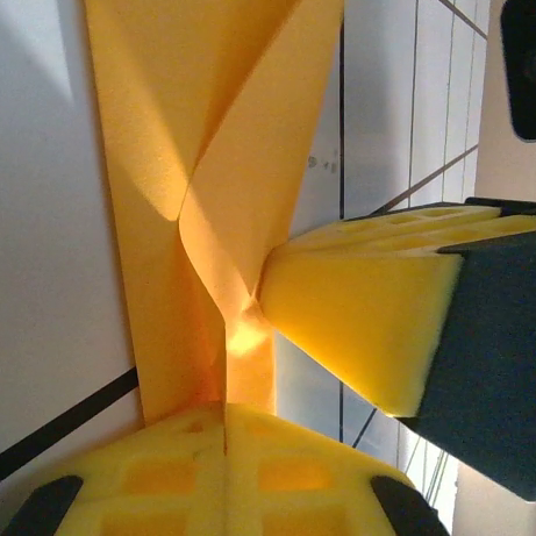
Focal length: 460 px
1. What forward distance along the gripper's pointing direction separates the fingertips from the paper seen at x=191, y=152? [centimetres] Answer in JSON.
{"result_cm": 1.7}
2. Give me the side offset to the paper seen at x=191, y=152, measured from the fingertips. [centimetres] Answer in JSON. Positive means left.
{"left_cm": 0.5}
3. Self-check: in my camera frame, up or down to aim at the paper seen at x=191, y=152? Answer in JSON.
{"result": "up"}
